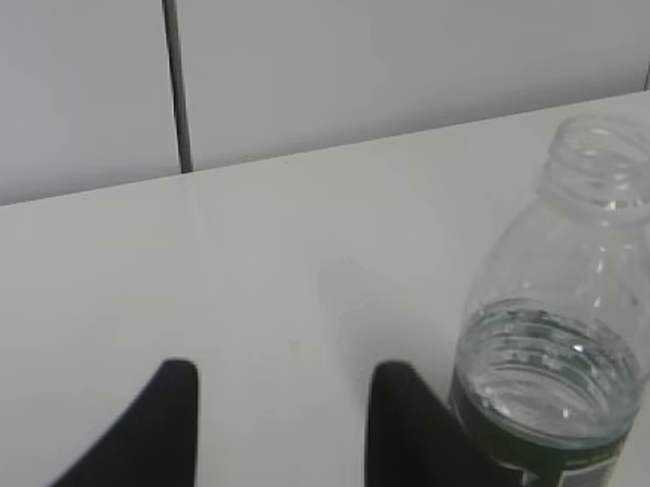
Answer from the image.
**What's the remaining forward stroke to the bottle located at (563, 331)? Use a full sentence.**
Moving straight along its axis, the tool tip reaches the level of the bottle located at (563, 331) after 0.094 m.

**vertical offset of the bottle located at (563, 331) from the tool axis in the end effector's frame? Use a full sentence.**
The up/down move of the end effector in its own frame that lines it up with the bottle located at (563, 331) is 0.045 m down.

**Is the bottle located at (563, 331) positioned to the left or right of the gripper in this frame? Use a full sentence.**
Horizontally, the bottle located at (563, 331) is offset from the gripper to the right.

